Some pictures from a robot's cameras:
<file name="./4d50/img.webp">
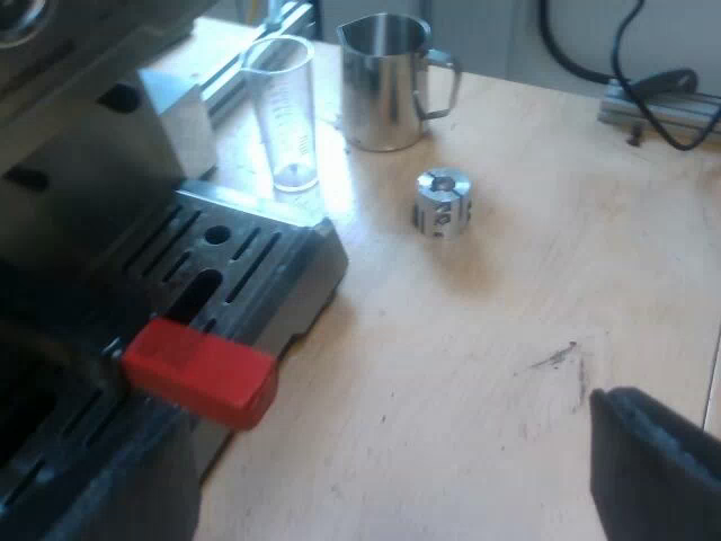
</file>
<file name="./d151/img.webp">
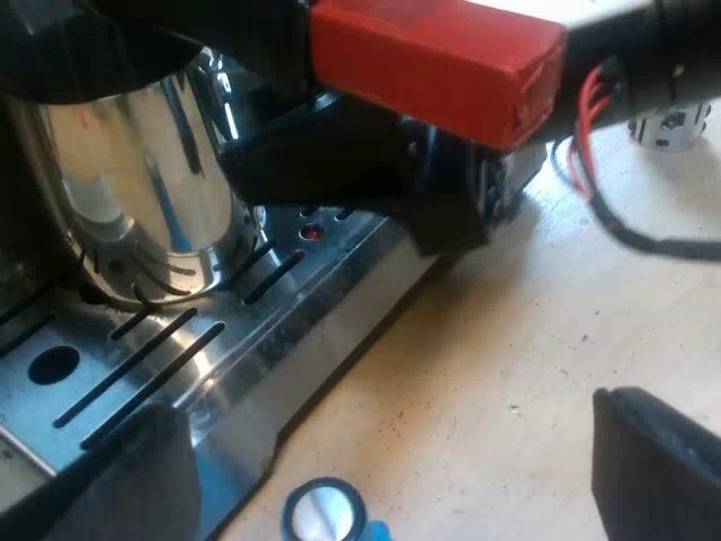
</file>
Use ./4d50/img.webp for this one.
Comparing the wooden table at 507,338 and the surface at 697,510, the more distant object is the wooden table at 507,338.
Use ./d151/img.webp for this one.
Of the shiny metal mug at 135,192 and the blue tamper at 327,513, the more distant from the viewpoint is the shiny metal mug.
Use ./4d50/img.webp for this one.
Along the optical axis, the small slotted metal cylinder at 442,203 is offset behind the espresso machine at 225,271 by 6.7 cm.
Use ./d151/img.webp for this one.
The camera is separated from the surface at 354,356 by 32.3 cm.
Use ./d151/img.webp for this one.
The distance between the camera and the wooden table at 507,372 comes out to 31.0 cm.
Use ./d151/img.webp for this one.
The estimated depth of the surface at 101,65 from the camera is 21.6 cm.
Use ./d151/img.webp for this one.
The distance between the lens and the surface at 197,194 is 25.7 cm.
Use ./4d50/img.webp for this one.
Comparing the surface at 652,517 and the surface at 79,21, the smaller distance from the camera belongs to the surface at 652,517.
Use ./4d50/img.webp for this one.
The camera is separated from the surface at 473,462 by 40.0 cm.
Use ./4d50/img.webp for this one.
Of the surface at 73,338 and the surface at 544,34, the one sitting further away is the surface at 544,34.
